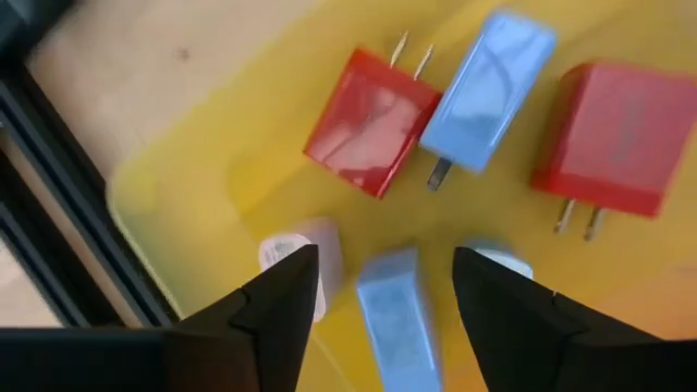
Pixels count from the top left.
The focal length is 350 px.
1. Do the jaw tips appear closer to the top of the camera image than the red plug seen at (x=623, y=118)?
no
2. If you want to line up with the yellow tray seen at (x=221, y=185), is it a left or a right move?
left
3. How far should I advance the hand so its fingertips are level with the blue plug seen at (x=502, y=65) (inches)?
about 1.6 in
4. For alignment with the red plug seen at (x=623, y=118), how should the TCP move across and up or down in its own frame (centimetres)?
right 9.6 cm, up 3.9 cm
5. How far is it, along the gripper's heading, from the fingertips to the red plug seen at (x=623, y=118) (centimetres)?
about 4.3 cm
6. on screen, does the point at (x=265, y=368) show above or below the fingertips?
below
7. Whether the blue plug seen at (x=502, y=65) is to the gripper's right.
yes
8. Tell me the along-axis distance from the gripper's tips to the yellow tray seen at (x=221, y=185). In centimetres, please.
about 10.3 cm
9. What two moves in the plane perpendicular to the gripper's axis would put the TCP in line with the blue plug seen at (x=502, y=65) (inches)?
right 1.8 in, up 2.3 in
